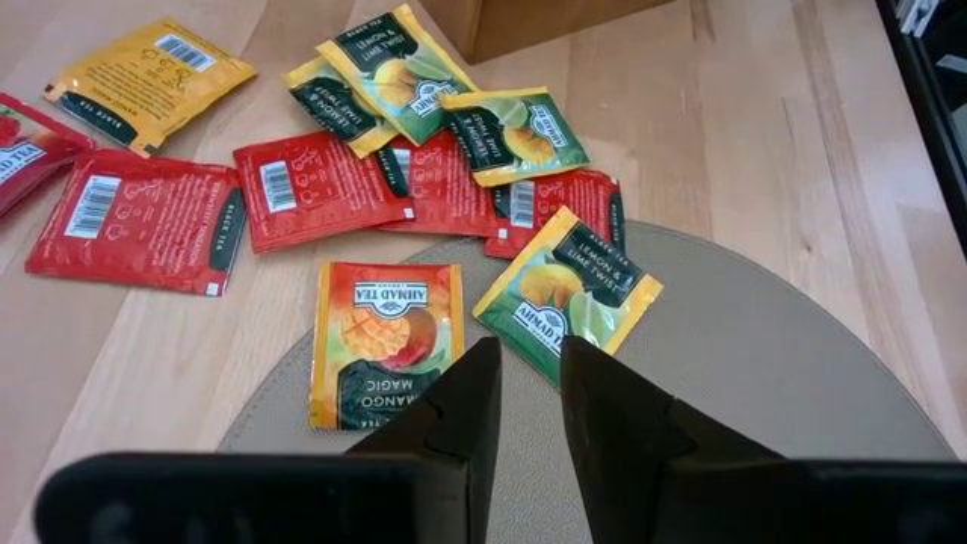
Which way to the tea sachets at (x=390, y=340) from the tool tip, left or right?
left

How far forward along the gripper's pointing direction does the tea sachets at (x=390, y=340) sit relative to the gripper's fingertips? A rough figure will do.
~10 cm

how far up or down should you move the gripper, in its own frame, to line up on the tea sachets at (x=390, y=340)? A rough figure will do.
4 cm down

